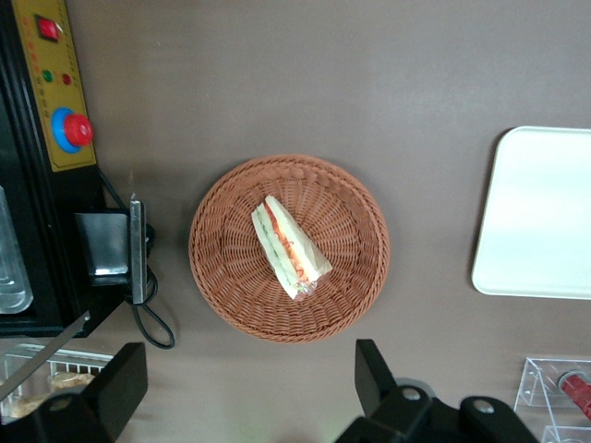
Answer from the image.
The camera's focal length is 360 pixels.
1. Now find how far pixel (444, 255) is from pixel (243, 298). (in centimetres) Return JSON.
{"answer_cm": 33.2}
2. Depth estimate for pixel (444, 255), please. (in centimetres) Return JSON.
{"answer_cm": 57.5}
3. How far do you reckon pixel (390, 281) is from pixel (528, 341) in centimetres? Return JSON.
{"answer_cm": 27.1}
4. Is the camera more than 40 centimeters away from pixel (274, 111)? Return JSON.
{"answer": true}
